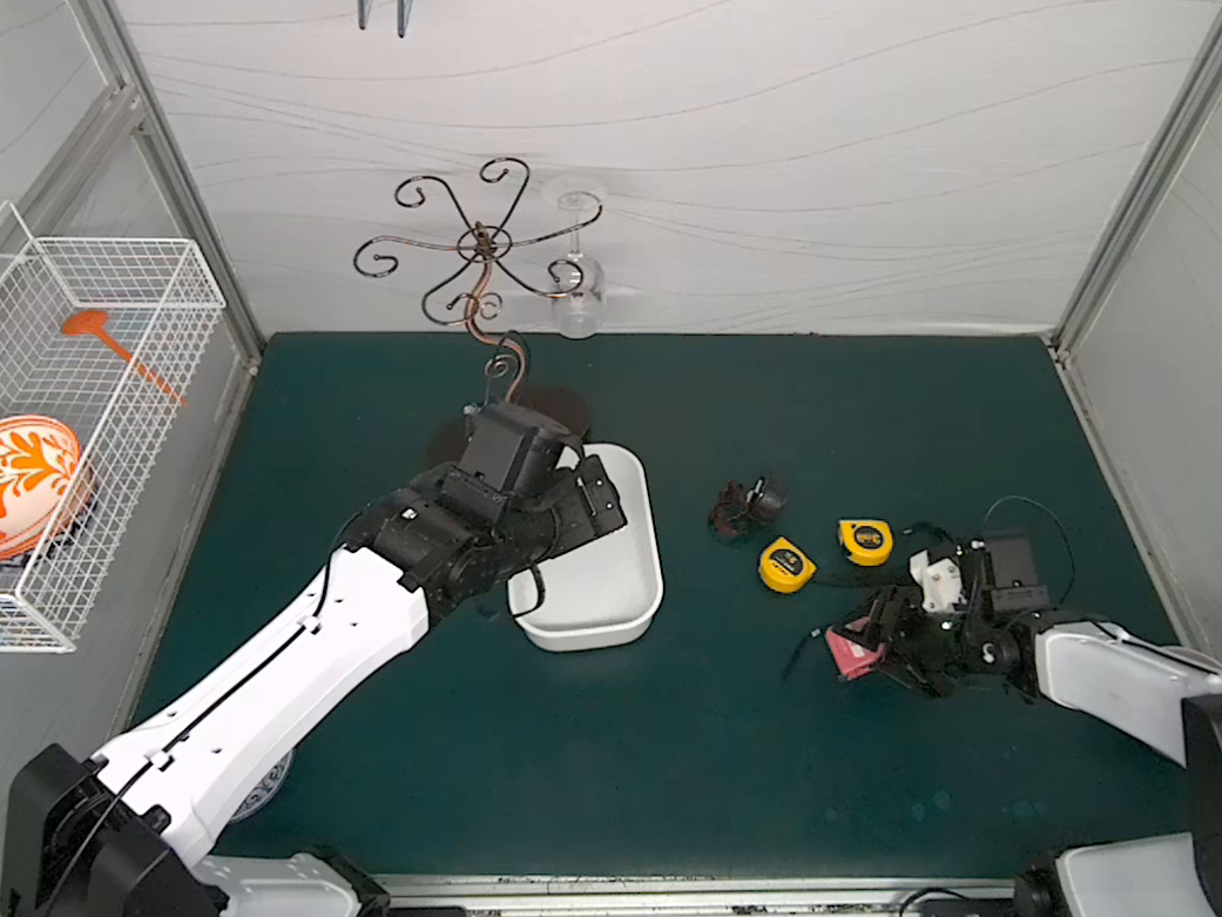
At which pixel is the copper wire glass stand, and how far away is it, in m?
(488, 249), 0.883 m
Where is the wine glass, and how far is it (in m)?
(580, 299), 0.981 m
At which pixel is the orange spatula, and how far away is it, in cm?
(90, 322), 80.0 cm
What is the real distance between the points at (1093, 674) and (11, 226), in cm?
95.3
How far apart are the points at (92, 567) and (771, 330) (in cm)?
91.5
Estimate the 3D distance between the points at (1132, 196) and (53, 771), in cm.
121.7
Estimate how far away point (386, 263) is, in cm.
85.0
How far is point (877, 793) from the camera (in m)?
0.839
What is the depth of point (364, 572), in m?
0.518
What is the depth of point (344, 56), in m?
0.944
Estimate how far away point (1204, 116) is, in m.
0.981
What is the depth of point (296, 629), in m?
0.481
